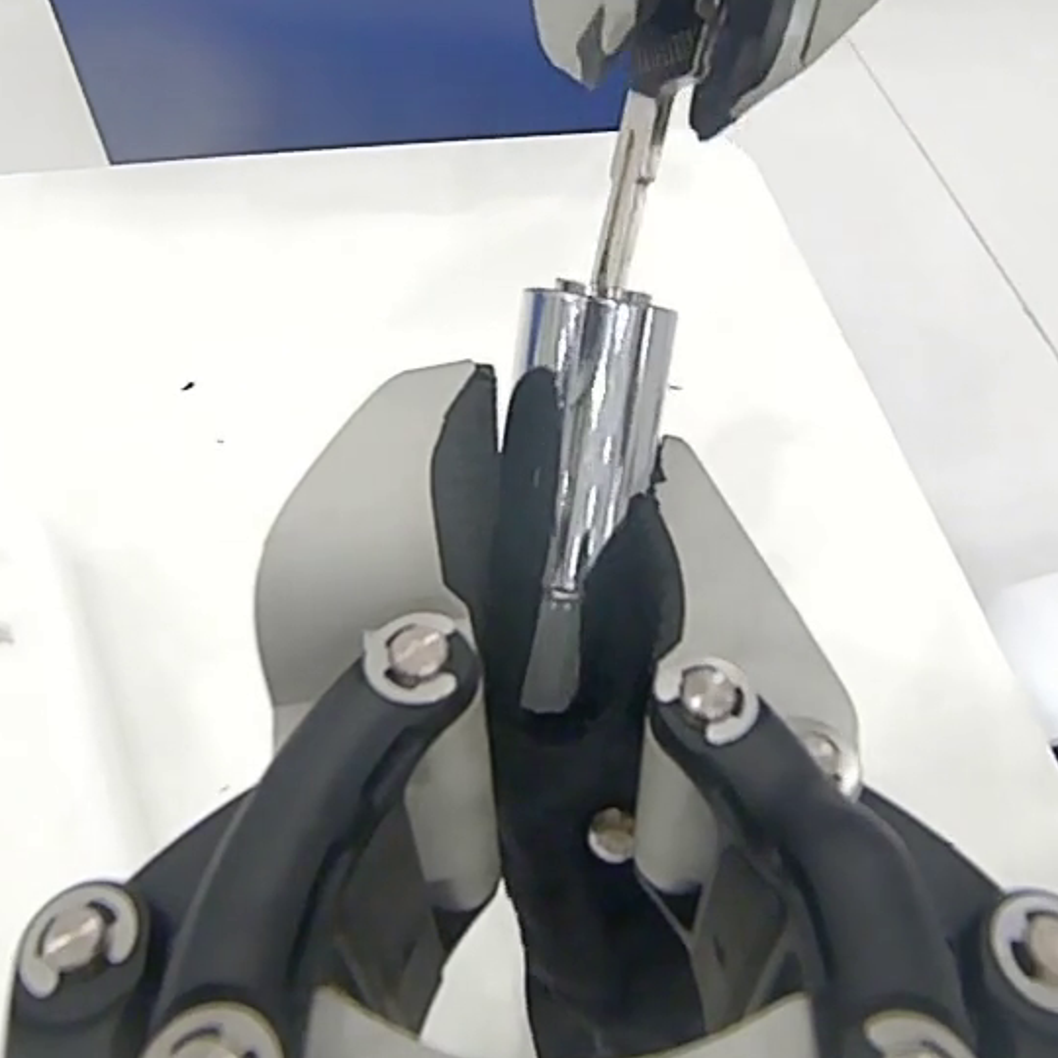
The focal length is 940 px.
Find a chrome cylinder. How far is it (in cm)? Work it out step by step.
Pixel: (610, 345)
Edge pixels: (548, 711), (601, 295)
Span in pixels = sqrt((601 - 548)^2 + (711 - 295)^2) = 419 px
True span: about 5.0 cm
Depth = focal length * true span / span in pixels = 940 * 5.0 / 419 = 11.2 cm
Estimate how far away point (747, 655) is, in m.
0.094
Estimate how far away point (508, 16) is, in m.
0.604
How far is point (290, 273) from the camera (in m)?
0.534
